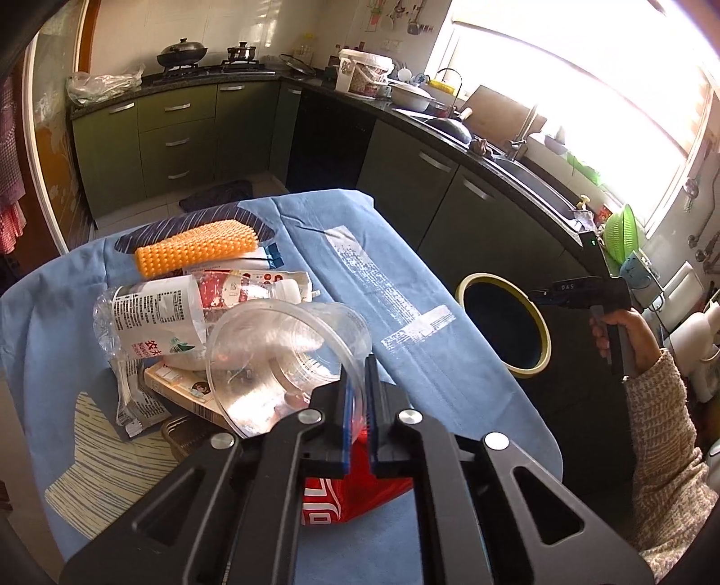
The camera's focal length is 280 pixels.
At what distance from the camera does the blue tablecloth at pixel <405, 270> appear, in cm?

The distance from the camera to the blue tablecloth at pixel <405, 270> is 38.9cm.

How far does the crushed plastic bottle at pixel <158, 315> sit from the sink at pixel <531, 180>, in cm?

Measured point to point, the sink at pixel <531, 180> and the crushed plastic bottle at pixel <158, 315> are 123.4cm apart.

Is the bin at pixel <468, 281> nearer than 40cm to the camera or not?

no

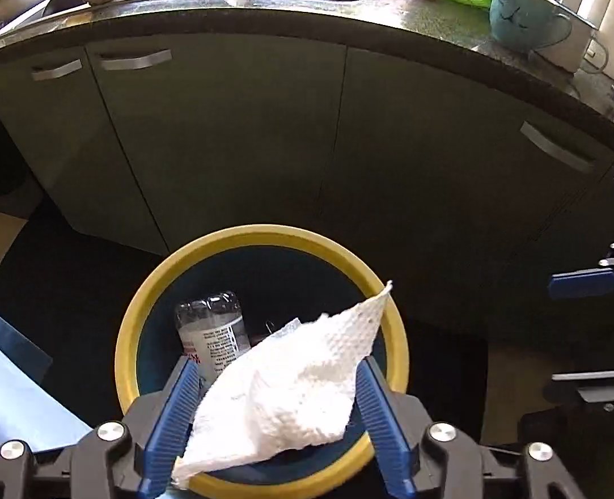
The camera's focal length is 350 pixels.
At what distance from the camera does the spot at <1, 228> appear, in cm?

The distance from the camera to the spot at <1, 228> is 105.4cm.

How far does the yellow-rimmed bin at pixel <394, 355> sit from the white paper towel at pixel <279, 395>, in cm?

Measured point to point, the white paper towel at pixel <279, 395> and the yellow-rimmed bin at pixel <394, 355> are 14.6cm apart.

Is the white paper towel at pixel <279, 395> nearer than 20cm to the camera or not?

yes

